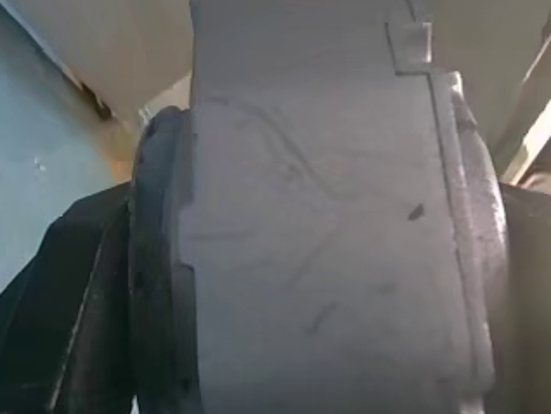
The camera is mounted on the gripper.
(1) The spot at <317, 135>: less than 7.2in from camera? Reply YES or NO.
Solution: YES
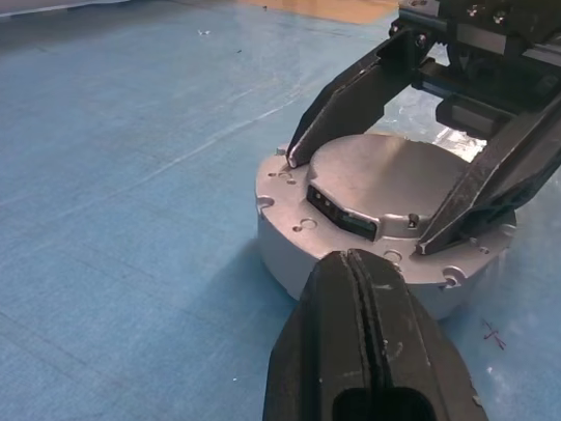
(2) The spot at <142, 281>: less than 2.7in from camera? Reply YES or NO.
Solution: NO
